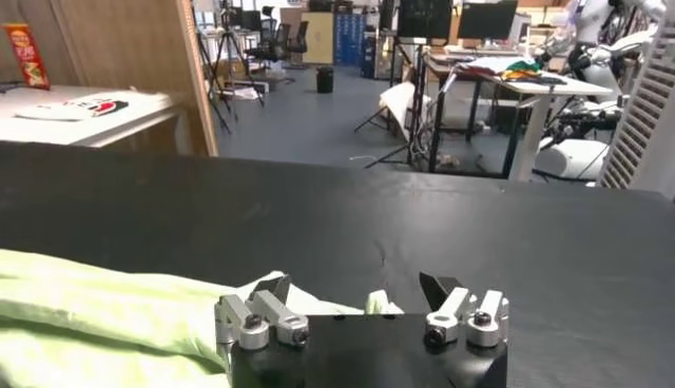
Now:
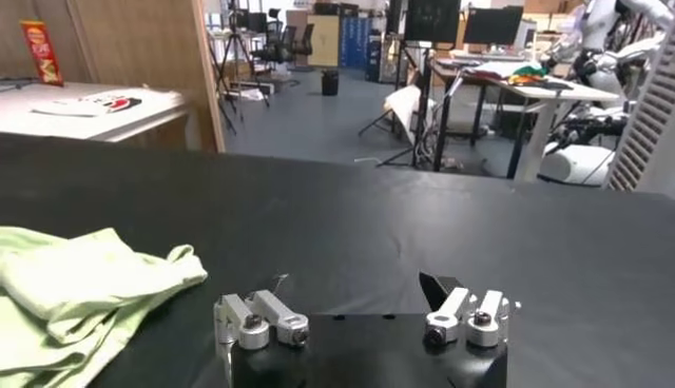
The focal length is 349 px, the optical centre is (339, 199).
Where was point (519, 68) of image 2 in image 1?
[512, 63]
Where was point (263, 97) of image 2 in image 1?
[257, 96]
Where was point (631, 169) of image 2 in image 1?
[625, 164]
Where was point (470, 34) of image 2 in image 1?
[464, 29]
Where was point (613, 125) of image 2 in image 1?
[607, 120]
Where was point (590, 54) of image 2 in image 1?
[584, 47]
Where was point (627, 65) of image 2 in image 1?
[621, 58]
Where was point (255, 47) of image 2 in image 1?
[249, 46]
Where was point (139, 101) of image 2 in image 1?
[126, 104]
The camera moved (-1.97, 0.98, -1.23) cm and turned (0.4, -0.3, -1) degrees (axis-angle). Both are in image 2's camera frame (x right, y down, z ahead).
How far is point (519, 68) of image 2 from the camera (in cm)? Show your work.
In image 1: (512, 63)
Lens distortion: small
Without the rotation = (512, 63) rotated by (-0.4, 0.3, 1) degrees = (516, 68)
Shift in x = 516 − 519 = -3 px, too small to triangulate
Estimated depth ≈ 157.0 cm
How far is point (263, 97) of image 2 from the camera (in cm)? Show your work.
In image 1: (257, 96)
Lens distortion: small
Without the rotation = (257, 96) rotated by (-0.4, 0.3, 1) degrees = (261, 97)
Shift in x = 261 − 263 = -2 px, too small to triangulate
Estimated depth ≈ 464.8 cm
